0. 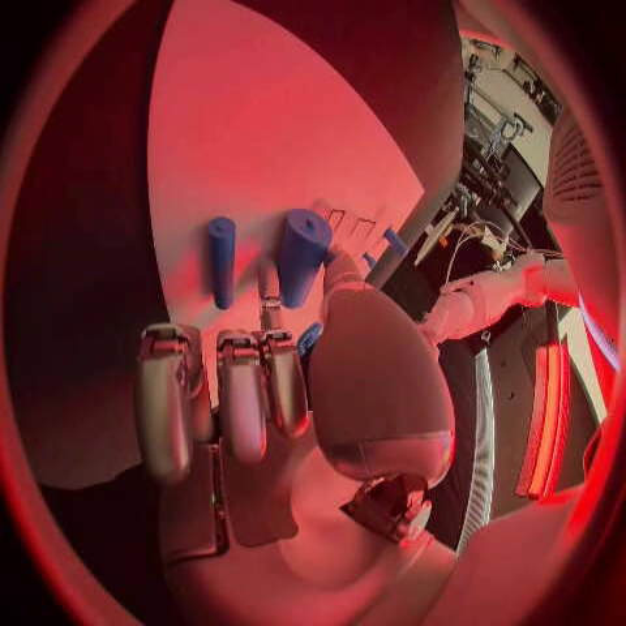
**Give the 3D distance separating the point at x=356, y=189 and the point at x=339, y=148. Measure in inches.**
It's about 1.9 inches.

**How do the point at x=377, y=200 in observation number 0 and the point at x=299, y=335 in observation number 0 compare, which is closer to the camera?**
Pretty sure it's the point at x=377, y=200 in observation number 0.

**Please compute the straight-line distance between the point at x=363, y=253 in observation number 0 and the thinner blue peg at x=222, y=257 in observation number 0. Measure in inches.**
Around 8.5 inches, point to point.

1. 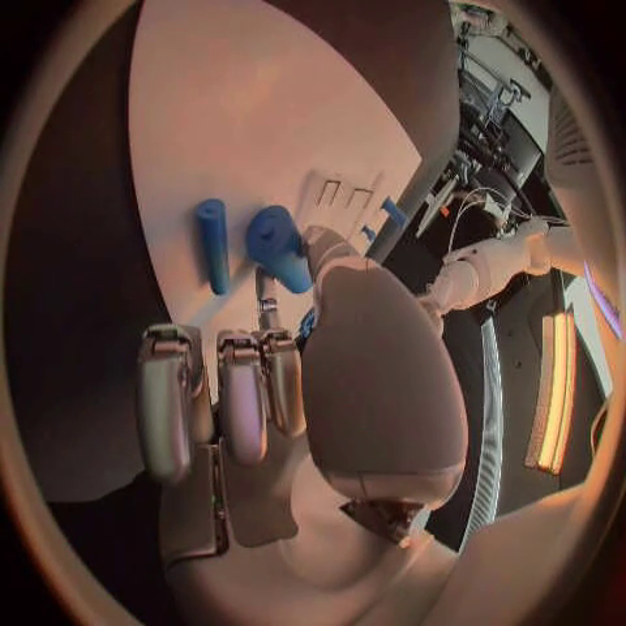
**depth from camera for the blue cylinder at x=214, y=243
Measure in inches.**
Estimated at 3.1 inches.

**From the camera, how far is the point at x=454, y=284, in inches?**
Somewhere near 12.1 inches.

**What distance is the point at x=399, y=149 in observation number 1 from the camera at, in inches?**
The camera is 6.6 inches from the point at x=399, y=149 in observation number 1.

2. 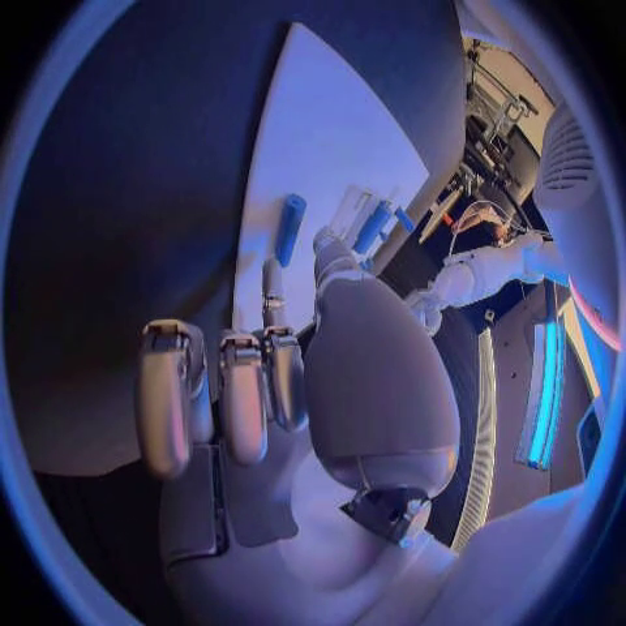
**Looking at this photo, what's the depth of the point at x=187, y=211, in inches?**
Maybe 3.0 inches.

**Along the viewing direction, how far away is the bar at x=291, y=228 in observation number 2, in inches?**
Around 4.8 inches.

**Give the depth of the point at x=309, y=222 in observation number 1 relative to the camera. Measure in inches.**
5.8 inches.

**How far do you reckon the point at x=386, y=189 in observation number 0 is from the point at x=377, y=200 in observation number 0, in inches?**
It's about 0.6 inches.

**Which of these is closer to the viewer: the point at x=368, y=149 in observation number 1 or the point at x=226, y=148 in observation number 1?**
The point at x=226, y=148 in observation number 1 is the nearer one.

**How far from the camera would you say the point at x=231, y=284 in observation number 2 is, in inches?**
Roughly 5.7 inches.

